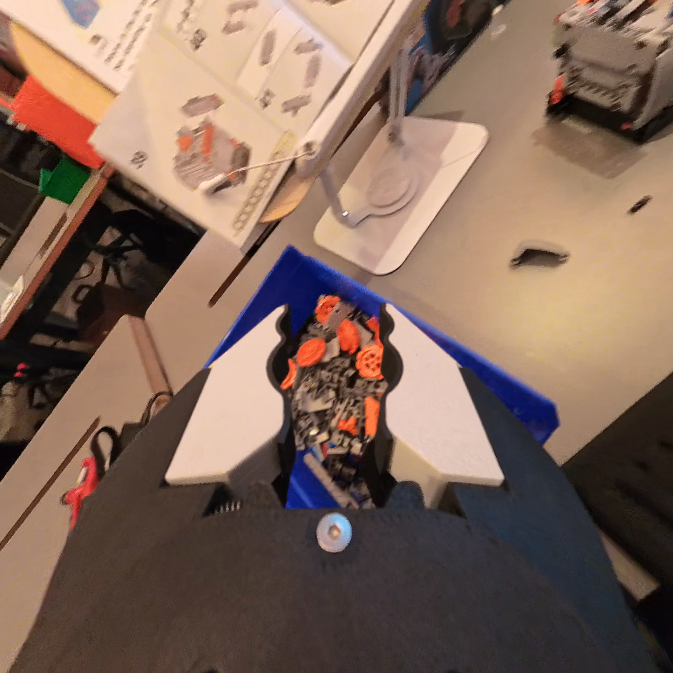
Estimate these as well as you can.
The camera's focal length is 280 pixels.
| nearer item, the spot at pixel (408,172) vs the spot at pixel (29,357) | spot at pixel (408,172) |
| point-to-point distance the spot at pixel (475,314)–the spot at pixel (535,44) (centimetres) | 36 |
| straight-line distance the spot at pixel (408,172) to the spot at pixel (529,54) (centimetres) | 20 |
| the spot at pixel (535,44) distance from lens (centimetres) | 35 |
| the spot at pixel (475,314) distance from viewpoint (centimetres) | 30 |
| shallower of the spot at pixel (552,450) and the spot at pixel (529,54) | spot at pixel (552,450) |
| the spot at pixel (358,225) depth from viewpoint (centimetres) | 41 |
